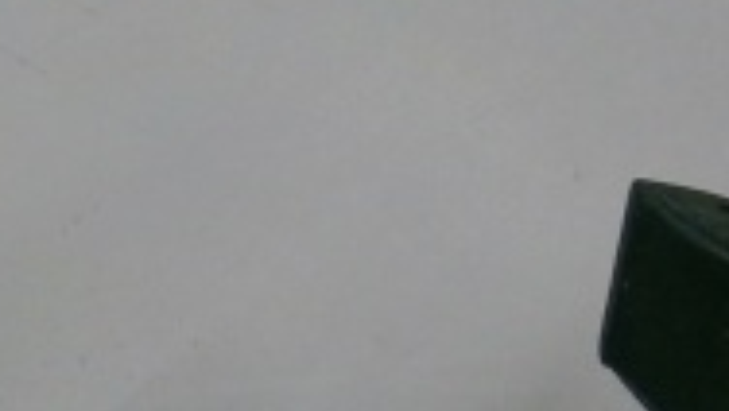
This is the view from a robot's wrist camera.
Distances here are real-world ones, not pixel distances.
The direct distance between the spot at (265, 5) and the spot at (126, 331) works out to 125 mm.
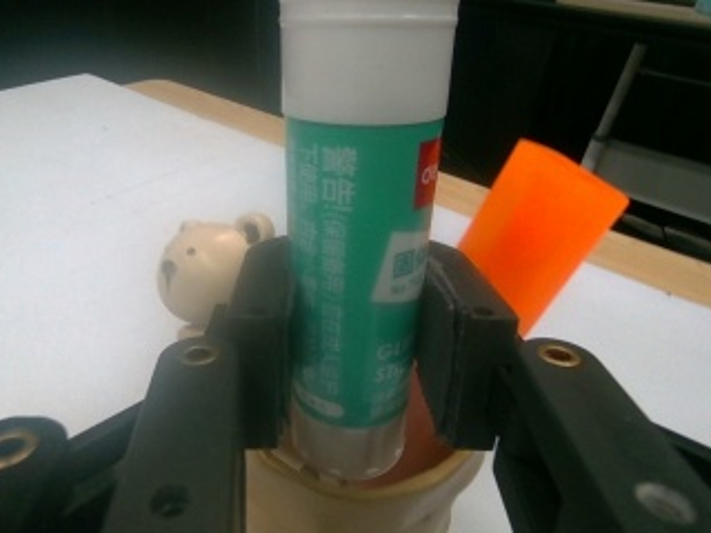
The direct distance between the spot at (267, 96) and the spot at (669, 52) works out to 1060 mm.
